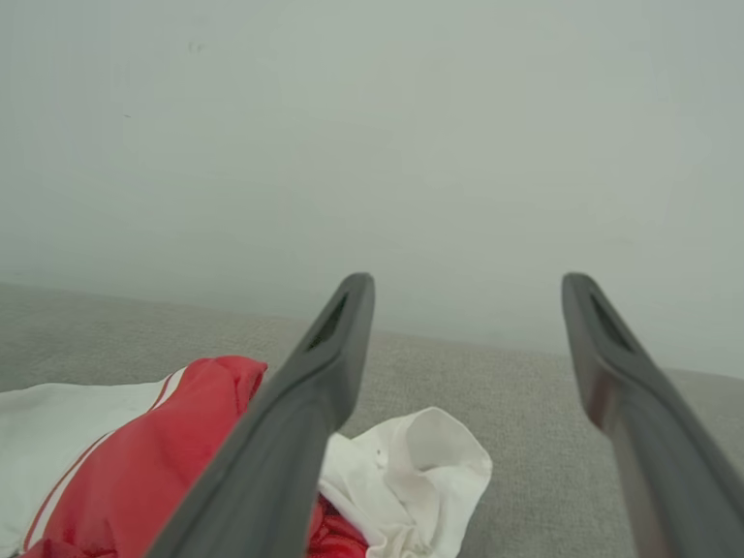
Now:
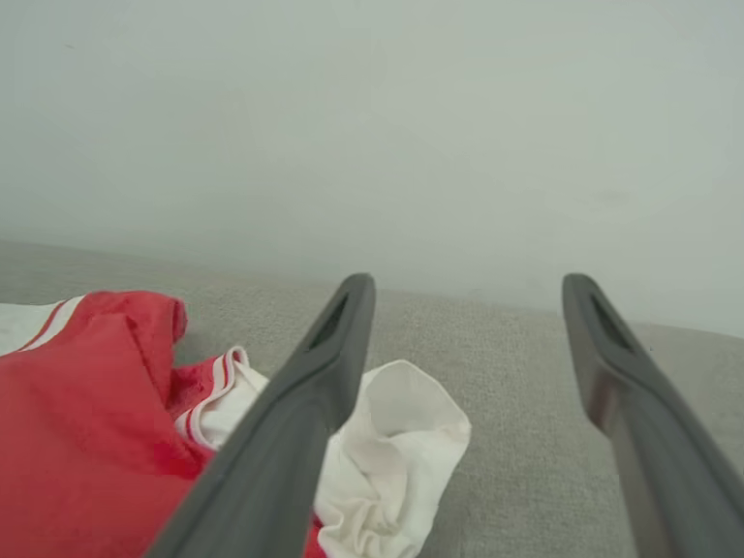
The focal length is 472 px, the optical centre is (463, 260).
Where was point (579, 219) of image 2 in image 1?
[590, 266]
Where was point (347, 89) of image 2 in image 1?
[375, 152]
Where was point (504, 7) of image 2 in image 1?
[515, 79]
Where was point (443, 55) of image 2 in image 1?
[461, 122]
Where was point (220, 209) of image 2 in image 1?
[257, 260]
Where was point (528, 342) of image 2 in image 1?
[542, 385]
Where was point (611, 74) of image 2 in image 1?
[615, 135]
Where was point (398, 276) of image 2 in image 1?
[422, 322]
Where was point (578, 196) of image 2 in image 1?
[588, 245]
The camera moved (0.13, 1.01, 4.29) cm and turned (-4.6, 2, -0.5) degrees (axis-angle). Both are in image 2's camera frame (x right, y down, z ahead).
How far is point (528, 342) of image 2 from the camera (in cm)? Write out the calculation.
In image 1: (542, 385)
Lens distortion: small
With the camera's turn undone = (542, 385) rotated by (4.6, -2, 0.5) degrees = (523, 345)
Disparity in x = 523 - 528 = -5 px, too small to triangulate
Depth ≈ 37.0 cm
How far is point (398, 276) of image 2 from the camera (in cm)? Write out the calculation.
In image 1: (422, 322)
Lens distortion: small
With the camera's turn undone = (422, 322) rotated by (4.6, -2, 0.5) degrees = (405, 283)
Disparity in x = 405 - 398 = 7 px, too small to triangulate
Depth ≈ 63.0 cm
